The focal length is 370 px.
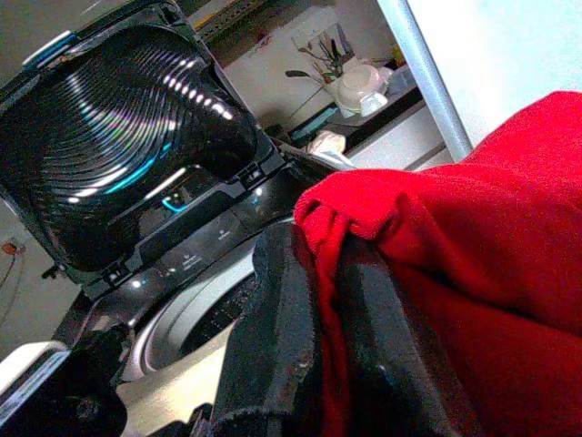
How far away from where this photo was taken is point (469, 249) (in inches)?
3.11

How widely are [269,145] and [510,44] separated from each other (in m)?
0.50

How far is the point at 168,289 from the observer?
28.21 inches

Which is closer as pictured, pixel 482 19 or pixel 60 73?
pixel 482 19

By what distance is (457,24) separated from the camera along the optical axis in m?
0.25

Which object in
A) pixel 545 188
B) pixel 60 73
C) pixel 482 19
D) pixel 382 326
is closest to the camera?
pixel 382 326

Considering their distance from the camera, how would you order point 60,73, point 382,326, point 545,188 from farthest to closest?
1. point 60,73
2. point 545,188
3. point 382,326

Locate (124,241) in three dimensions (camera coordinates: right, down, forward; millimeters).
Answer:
(-309, 52, 684)

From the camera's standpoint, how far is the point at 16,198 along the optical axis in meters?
0.66

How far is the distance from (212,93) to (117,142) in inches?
7.36

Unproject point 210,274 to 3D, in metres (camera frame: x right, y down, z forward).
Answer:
(-0.157, 0.120, 0.725)

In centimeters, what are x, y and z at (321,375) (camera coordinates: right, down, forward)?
(0.5, 2.5, 5.8)

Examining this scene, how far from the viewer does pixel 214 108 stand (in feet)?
2.15

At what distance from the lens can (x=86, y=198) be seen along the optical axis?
0.65 m

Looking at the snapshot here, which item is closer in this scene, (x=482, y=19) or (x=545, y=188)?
(x=545, y=188)

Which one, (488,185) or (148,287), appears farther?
(148,287)

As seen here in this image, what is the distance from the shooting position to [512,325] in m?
0.07

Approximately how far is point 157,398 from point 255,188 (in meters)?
0.42

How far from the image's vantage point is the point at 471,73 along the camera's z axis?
0.867 ft

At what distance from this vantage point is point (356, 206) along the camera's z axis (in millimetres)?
81

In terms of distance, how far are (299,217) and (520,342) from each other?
2.09 inches

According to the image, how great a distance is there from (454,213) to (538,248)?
0.065 feet

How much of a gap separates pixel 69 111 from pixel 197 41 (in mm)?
257
